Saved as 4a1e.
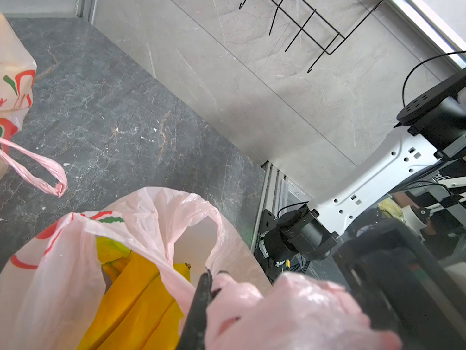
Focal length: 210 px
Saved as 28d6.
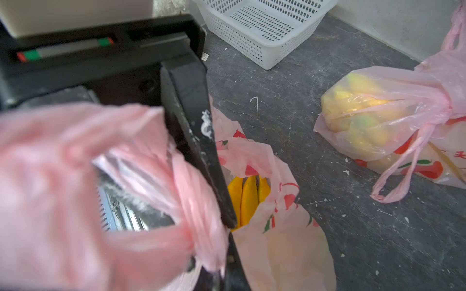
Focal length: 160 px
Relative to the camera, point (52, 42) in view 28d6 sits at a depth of 6.4 cm.
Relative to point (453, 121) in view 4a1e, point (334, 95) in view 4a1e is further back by 28.3 cm.
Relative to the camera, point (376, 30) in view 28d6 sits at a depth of 46.2 cm.
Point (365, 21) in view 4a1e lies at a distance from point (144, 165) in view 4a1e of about 57.6 cm.
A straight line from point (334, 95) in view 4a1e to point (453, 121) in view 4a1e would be 31.5 cm long.
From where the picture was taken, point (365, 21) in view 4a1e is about 49.7 cm away.
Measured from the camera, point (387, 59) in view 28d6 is 41.9 cm away.
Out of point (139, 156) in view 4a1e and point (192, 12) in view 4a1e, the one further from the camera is point (192, 12) in view 4a1e.
